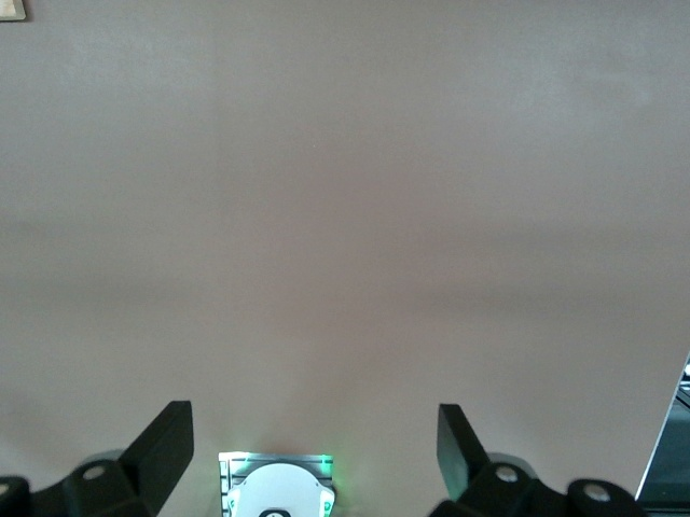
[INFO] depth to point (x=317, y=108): 21 inches.
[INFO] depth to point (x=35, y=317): 25 inches.
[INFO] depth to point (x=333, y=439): 28 inches.
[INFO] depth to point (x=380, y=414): 27 inches.
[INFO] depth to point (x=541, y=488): 4 inches.
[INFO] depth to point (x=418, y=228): 24 inches.
